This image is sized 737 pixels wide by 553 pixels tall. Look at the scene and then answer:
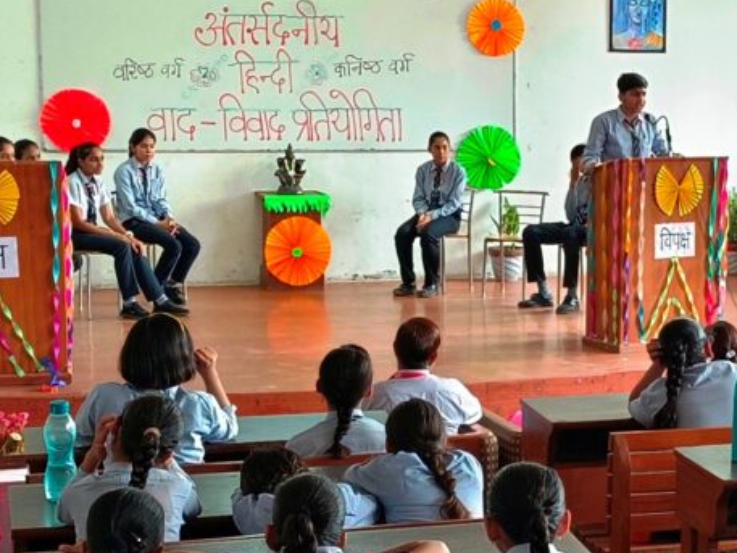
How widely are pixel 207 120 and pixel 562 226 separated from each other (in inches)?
105

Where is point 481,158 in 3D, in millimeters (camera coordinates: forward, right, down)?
(9224, 824, -859)

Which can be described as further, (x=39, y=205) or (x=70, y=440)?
(x=39, y=205)

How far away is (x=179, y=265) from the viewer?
25.9 ft

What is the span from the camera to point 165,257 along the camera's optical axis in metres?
7.71

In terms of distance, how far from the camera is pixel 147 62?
867 cm

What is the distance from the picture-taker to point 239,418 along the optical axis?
4146 mm

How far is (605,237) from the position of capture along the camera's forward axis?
21.4ft

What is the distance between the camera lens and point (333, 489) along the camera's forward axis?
7.41 ft

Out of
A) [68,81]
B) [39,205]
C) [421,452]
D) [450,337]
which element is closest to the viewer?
[421,452]

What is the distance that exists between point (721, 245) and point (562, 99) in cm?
310

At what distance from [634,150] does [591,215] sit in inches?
23.3

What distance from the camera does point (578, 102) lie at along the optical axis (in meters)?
9.48

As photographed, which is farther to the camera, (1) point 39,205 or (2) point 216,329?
(2) point 216,329

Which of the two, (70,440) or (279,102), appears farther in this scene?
(279,102)

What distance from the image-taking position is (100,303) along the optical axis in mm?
8185

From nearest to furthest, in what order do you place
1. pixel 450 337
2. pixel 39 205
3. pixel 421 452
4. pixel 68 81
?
pixel 421 452, pixel 39 205, pixel 450 337, pixel 68 81

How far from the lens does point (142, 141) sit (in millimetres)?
7622

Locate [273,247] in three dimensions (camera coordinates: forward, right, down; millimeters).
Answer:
(8655, -648, -198)

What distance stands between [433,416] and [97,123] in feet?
20.2

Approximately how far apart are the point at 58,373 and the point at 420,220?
10.6 feet

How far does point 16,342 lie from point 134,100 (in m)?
3.26

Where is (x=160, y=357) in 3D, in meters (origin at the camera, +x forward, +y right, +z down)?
(3.51, -0.57, 0.22)
